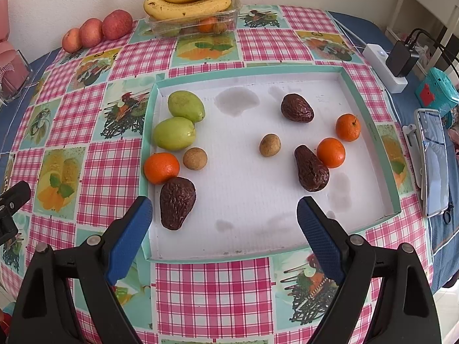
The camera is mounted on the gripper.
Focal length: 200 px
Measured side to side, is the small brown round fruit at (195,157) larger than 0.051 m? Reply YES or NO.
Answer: NO
